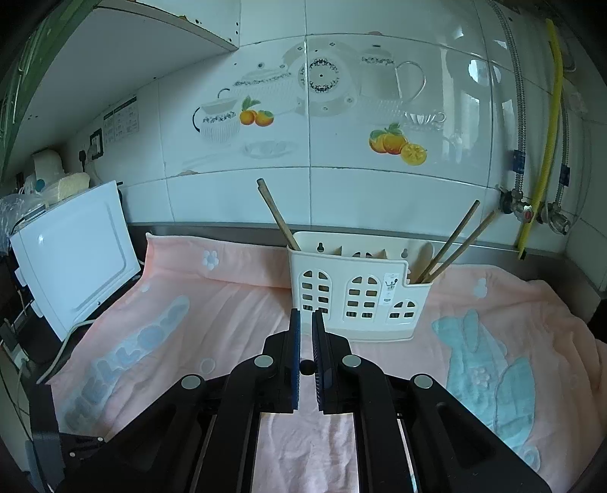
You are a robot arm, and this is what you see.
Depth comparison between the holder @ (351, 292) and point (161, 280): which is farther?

point (161, 280)

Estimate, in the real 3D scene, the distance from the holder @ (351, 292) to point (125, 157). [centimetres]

62.7 cm

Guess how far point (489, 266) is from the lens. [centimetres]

35.0 cm

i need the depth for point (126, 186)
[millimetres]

481 mm

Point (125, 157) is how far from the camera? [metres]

0.437 m

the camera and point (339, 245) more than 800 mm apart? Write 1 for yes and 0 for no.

0

